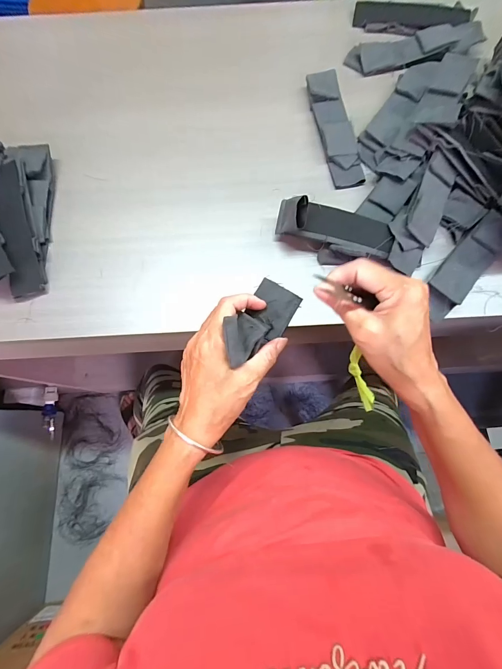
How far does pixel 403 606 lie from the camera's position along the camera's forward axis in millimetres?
189

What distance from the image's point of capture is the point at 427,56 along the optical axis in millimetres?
490

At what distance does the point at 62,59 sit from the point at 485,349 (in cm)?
116.2

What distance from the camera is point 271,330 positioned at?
31.0cm

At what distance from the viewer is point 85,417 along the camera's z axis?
1101 millimetres

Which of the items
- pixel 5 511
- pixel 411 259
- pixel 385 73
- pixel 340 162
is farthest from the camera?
pixel 5 511

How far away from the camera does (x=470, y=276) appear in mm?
404

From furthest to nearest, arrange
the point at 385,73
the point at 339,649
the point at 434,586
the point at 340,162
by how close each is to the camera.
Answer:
the point at 385,73 → the point at 340,162 → the point at 434,586 → the point at 339,649

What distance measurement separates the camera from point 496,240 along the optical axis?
16.15 inches

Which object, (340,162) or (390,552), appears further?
(340,162)

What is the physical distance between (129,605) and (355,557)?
18.4 centimetres

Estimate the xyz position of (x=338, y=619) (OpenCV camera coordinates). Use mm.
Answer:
(52, 170, 188)

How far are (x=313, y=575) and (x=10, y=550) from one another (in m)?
1.05

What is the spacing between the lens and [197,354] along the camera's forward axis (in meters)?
0.27

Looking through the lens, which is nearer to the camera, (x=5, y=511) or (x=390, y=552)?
(x=390, y=552)

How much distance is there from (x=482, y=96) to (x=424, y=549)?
53.7 cm

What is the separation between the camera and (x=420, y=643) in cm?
17.3

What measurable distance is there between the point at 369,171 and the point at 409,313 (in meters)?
0.32

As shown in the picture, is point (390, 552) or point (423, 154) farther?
point (423, 154)

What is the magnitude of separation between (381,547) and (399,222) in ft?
1.18

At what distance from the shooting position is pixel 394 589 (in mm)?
198

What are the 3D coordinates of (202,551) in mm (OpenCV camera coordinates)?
(-40, 178, 258)

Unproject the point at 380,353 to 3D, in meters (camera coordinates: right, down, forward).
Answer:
(0.102, 0.015, 0.248)
